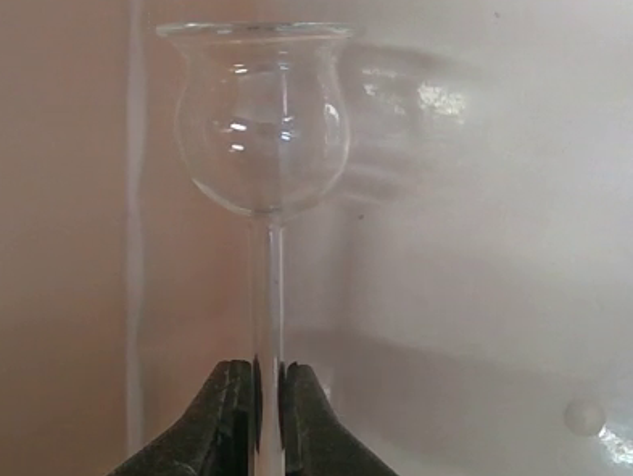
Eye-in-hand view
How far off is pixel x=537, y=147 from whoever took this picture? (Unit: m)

0.147m

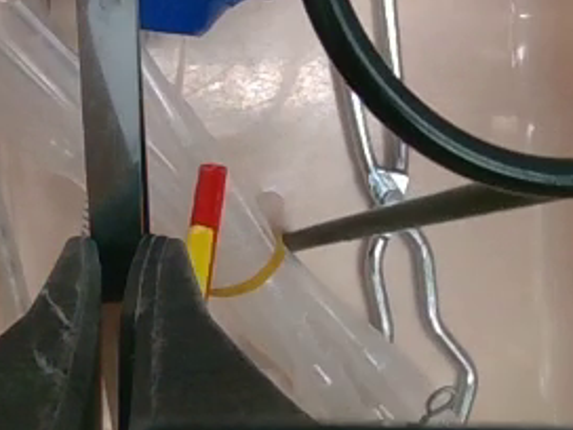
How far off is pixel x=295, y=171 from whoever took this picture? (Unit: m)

0.248m

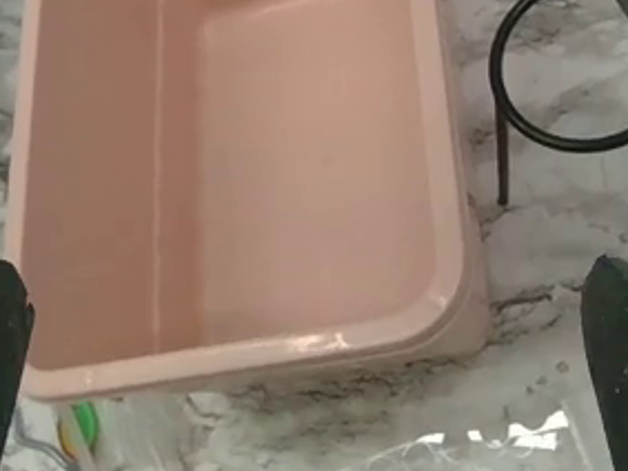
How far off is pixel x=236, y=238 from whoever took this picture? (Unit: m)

0.561m

